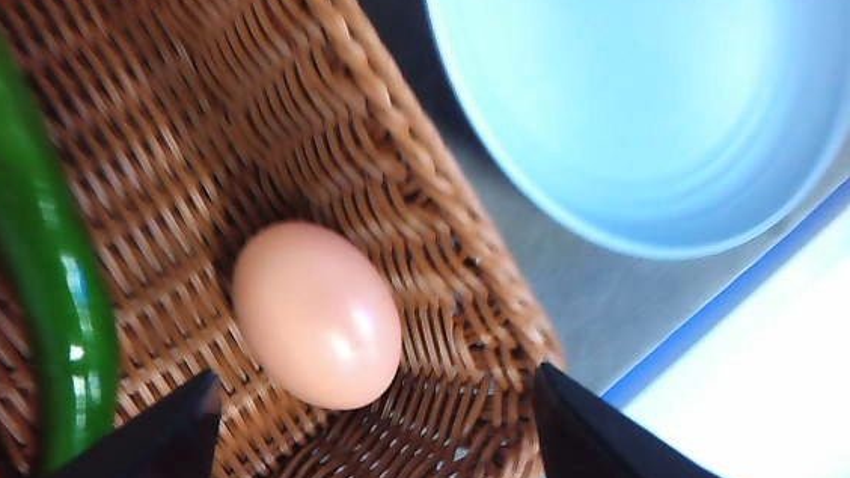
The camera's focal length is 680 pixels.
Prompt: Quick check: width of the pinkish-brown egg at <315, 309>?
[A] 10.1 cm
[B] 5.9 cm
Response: B

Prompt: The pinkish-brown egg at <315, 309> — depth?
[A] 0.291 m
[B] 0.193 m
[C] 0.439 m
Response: B

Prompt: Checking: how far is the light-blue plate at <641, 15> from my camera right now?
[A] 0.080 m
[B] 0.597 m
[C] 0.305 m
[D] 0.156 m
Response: C

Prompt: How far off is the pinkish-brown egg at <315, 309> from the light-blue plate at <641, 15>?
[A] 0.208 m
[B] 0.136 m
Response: A

